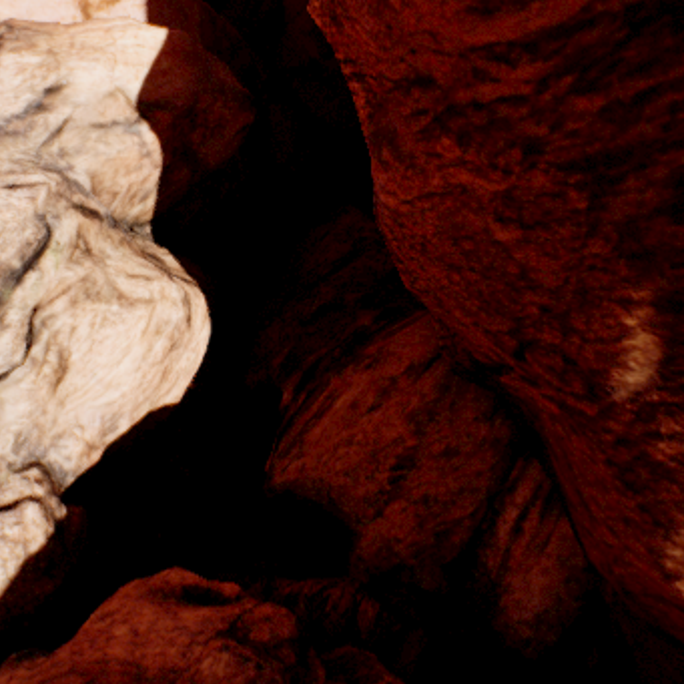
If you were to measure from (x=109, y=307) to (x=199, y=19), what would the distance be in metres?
8.57

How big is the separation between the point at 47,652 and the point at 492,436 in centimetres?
792

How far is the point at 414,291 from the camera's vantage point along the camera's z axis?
8616mm

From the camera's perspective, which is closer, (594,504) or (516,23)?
(516,23)

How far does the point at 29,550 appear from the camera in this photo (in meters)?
8.31

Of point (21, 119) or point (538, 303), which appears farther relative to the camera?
point (21, 119)

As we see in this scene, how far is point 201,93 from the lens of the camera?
417 inches

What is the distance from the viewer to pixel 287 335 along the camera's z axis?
607 inches

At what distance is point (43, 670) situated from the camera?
6.87m

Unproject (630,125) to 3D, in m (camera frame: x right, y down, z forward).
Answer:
(2.02, -1.57, 4.65)

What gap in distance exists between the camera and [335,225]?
16670mm

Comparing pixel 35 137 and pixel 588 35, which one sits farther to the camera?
pixel 35 137

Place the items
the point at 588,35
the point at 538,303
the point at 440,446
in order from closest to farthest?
the point at 588,35
the point at 538,303
the point at 440,446

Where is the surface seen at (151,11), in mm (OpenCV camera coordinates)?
(-4410, -7674, 13463)

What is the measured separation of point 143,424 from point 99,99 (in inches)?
224

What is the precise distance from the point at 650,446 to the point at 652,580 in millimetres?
1688

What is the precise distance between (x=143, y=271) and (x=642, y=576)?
25.6ft

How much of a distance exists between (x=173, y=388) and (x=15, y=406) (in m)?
3.34

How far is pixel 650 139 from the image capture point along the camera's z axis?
4.60m

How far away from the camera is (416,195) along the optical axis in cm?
709

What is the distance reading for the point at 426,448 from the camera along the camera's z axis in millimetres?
12533

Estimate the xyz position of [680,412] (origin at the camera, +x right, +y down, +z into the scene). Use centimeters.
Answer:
(261, 48, 554)

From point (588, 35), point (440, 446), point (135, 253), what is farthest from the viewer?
point (440, 446)
